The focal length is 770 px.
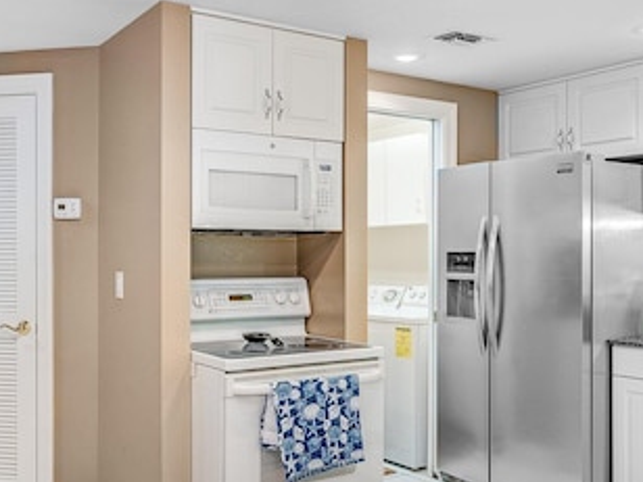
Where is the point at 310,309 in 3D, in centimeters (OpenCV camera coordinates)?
(-6, 33, 369)

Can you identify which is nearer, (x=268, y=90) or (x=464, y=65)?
(x=268, y=90)

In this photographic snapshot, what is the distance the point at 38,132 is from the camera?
371cm

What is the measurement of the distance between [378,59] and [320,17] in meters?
0.76

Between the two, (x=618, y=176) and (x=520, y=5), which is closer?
(x=520, y=5)

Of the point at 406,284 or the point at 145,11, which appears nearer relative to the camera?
the point at 145,11

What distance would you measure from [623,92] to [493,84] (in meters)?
0.74

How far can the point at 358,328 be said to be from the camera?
3547mm

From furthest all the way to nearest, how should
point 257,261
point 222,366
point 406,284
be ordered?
point 406,284, point 257,261, point 222,366

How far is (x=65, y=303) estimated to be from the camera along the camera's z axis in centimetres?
370

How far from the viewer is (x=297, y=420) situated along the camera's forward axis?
2.88m

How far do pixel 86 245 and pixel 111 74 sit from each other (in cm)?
82

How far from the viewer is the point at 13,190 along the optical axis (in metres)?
3.70

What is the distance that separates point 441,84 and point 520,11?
48.4 inches

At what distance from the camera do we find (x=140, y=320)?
3.19 meters

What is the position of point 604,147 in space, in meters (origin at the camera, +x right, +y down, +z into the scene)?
(1.48, -0.49, 4.17)

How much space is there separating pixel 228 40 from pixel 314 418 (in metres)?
1.56

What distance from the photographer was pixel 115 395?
11.3 feet

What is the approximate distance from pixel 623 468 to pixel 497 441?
23.2 inches

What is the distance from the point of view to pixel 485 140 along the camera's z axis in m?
4.70

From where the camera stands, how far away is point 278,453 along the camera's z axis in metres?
2.90

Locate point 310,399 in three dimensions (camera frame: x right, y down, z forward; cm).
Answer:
(-5, 61, 292)

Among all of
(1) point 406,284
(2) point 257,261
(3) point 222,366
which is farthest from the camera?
(1) point 406,284
